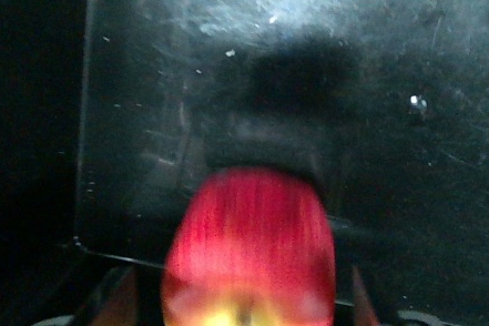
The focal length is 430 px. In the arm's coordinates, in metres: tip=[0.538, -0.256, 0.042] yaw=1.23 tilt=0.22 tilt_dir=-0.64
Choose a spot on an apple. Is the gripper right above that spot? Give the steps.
Apple: pixel (246, 273)
Spot straight below the gripper: (245, 280)
Gap right in the image ~ 0.003 m
Gap up in the image ~ 0.018 m
Image right, in the arm's axes = (cos(yaw), sin(yaw)) = (cos(1.23), sin(1.23)) = (0.334, 0.942)
Image up, in the arm's axes = (-sin(yaw), cos(yaw)) = (-0.942, 0.334)
Move = gap right * image right + gap up * image up = 0.003 * (0.334, 0.942) + 0.018 * (-0.942, 0.334) = (-0.016, 0.009) m
Goal = tip + move = (0.538, -0.256) + (-0.016, 0.009) = (0.522, -0.247) m
Distance to move = sqrt((-0.016)**2 + 0.009**2) = 0.018 m
Lined up (within 0.02 m)? 0.018 < 0.02, so yes
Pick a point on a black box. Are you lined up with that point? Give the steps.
Black box: pixel (414, 68)
Spot straight below the gripper: (245, 280)
Gap right in the image ~ 0.070 m
Gap up in the image ~ 0.072 m
Image right, in the arm's axes = (cos(yaw), sin(yaw)) = (cos(1.23), sin(1.23)) = (0.334, 0.942)
Image up, in the arm's axes = (-sin(yaw), cos(yaw)) = (-0.942, 0.334)
Move = gap right * image right + gap up * image up = 0.070 * (0.334, 0.942) + 0.072 * (-0.942, 0.334) = (-0.044, 0.090) m
Goal = tip + move = (0.538, -0.256) + (-0.044, 0.090) = (0.494, -0.166) m
Distance to move = sqrt((-0.044)**2 + 0.090**2) = 0.100 m
Lined up (within 0.02 m)? 0.100 >= 0.02, so no
